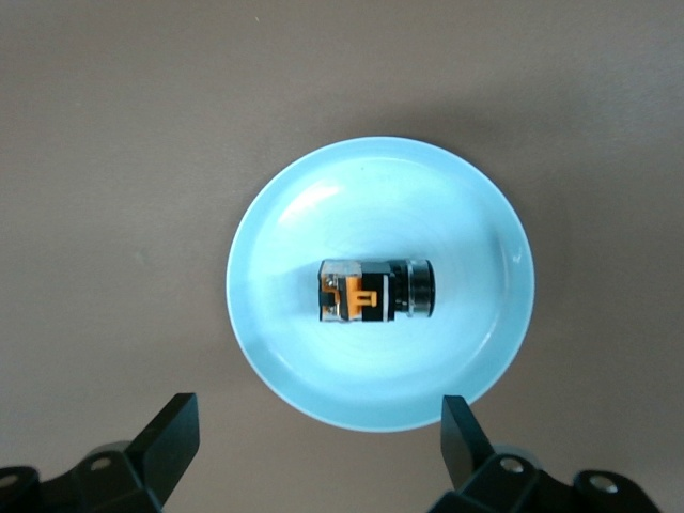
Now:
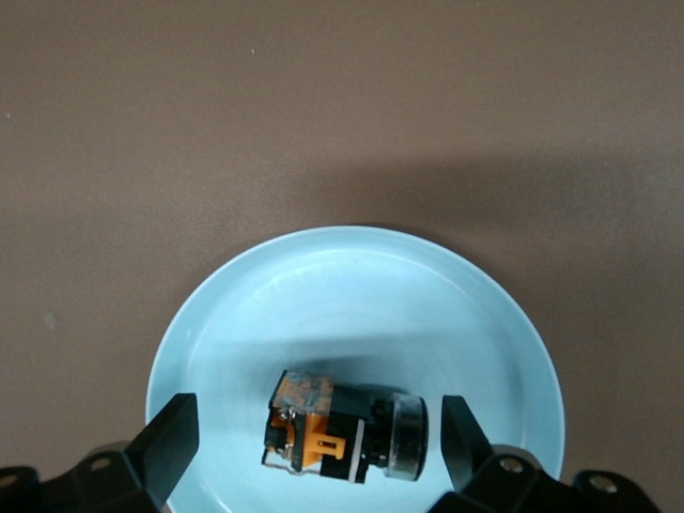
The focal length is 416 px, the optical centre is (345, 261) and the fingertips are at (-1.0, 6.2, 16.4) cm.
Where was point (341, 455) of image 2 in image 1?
[375, 303]
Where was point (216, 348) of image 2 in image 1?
[269, 255]
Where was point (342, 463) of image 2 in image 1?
[377, 309]
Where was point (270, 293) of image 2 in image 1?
[303, 204]
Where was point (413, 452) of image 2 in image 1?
[425, 294]
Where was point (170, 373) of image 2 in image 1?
[239, 278]
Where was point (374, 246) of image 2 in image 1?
[378, 153]
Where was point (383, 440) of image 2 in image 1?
[403, 290]
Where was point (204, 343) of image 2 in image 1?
[259, 252]
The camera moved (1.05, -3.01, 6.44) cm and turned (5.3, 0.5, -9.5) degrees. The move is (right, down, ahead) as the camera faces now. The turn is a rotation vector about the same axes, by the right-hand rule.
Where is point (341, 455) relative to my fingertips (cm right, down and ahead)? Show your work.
In image 1: (375, 303)
Lens distortion: small
With the camera's turn undone = (375, 303) rotated by (-5.3, -0.5, 9.5) degrees = (361, 346)
Parallax in y = 346 - 455 = -109 px
Pixels from centre = 346 - 261 = 85 px
Depth = (focal length × move down - pixels from centre × move ahead) / parallax = (416 × (-3.01) - 85 × 6.44) / (-109) = (-1252.16 - 547.4) / (-109) = -1799.56 / (-109) = 16.5 cm
Right of the camera = (x - centre x) × depth / focal length = (341 - 345) × 16.5 / 416 = -0.2 cm
Down from the camera = (y - centre y) × depth / focal length = (455 - 261) × 16.5 / 416 = 7.7 cm
From the fingertips = (right, down, depth) - fingertips = (-0.2, 7.7, 16.5) - (-1.0, 6.2, 16.4) = (0.8, 1.5, 0.1) cm
Would the fingertips close on that exact spot? maybe
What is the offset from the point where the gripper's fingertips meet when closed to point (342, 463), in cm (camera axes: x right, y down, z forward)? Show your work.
In image 1: (377, 309)
Lens distortion: small
With the camera's turn undone = (377, 309) rotated by (-5.3, -0.5, 9.5) degrees = (362, 353)
Parallax in y = 353 - 463 = -110 px
Pixels from centre = 353 - 261 = 92 px
Depth = (focal length × move down - pixels from centre × move ahead) / parallax = (416 × (-3.01) - 92 × 6.44) / (-110) = (-1252.16 - 592.48) / (-110) = -1844.64 / (-110) = 16.8 cm
Right of the camera = (x - centre x) × depth / focal length = (342 - 345) × 16.8 / 416 = -0.1 cm
Down from the camera = (y - centre y) × depth / focal length = (463 - 261) × 16.8 / 416 = 8.2 cm
From the fingertips = (right, down, depth) - fingertips = (-0.1, 8.2, 16.8) - (-1.0, 6.2, 16.4) = (0.9, 2.0, 0.4) cm
Would the fingertips close on that exact spot? no
